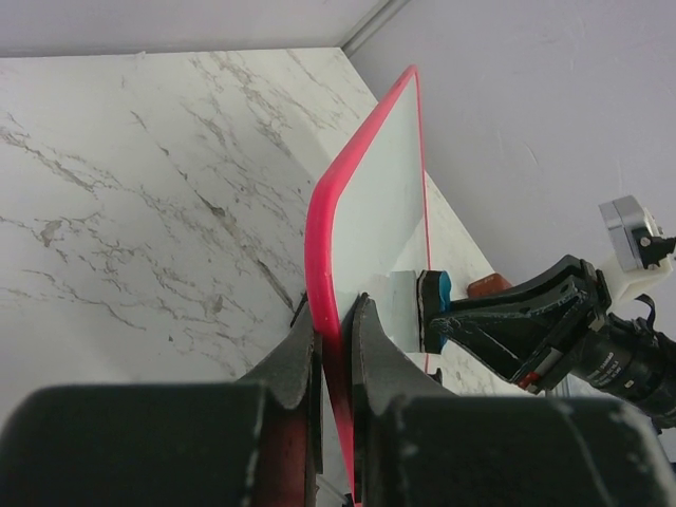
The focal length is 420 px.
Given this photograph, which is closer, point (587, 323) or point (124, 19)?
point (587, 323)

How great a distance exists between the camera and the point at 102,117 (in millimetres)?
296

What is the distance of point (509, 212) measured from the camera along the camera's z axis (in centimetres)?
81.6

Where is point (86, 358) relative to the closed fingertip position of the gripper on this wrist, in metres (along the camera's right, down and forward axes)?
(-0.137, 0.037, 0.072)

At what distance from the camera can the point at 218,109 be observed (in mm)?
400

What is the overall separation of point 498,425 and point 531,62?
0.80m

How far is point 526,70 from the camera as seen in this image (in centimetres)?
69.6

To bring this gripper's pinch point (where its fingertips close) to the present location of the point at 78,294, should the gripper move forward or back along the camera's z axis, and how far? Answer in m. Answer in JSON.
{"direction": "forward", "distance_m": 0.083}

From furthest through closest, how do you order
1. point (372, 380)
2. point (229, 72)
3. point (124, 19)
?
point (229, 72) → point (124, 19) → point (372, 380)

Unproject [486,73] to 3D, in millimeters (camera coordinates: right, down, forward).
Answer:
(249, -318, 720)

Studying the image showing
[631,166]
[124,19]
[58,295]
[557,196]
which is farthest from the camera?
[557,196]

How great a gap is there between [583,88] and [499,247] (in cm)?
32.5

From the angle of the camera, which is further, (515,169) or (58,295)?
(515,169)

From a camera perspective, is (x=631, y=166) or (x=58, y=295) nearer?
(x=58, y=295)

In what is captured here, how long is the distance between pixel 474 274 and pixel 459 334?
1.325 ft

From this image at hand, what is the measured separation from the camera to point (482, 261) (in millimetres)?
793

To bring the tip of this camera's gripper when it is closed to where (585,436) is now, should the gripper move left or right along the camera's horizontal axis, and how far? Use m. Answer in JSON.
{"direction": "right", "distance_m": 0.020}

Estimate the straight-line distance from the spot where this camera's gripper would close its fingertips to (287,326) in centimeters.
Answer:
20.1

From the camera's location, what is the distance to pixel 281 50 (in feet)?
1.83

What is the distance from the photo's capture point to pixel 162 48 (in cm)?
37.9

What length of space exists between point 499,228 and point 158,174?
2.279 feet

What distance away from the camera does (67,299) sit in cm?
22.7

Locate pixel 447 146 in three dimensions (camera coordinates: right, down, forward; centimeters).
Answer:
(20.0, -21.1, 80.1)

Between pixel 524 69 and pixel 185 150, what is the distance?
1.991 ft

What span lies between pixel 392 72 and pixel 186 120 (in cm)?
52.5

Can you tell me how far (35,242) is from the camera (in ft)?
0.75

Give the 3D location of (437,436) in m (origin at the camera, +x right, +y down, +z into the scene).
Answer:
(0.007, 0.014, 0.031)
